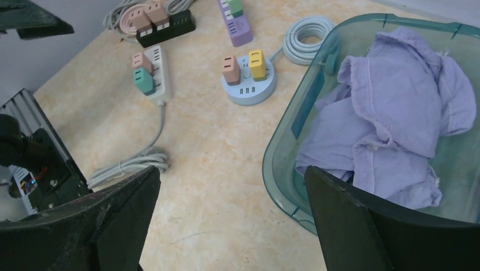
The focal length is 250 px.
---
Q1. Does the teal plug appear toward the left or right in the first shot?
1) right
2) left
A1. 2)

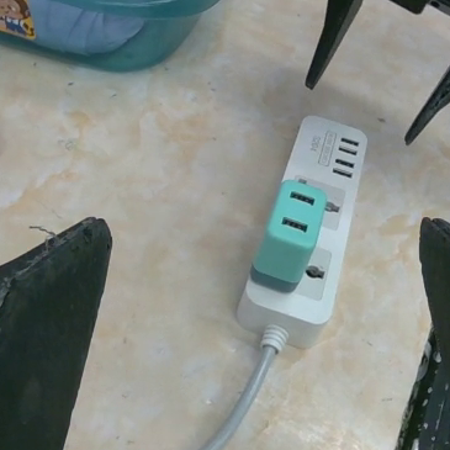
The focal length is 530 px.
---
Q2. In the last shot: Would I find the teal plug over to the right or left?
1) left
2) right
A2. 2)

